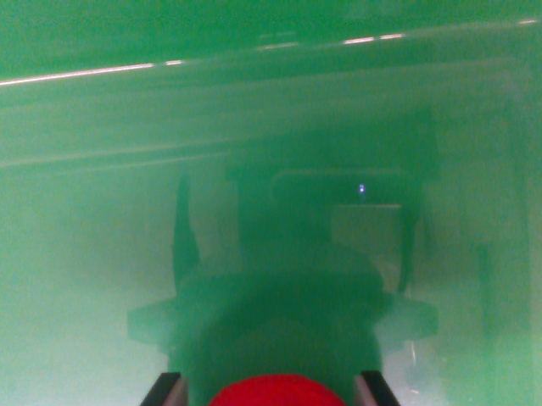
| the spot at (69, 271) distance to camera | 19 centimetres |
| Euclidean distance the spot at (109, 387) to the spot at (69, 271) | 5 centimetres |
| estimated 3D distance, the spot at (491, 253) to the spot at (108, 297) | 14 centimetres |
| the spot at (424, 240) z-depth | 18 centimetres |
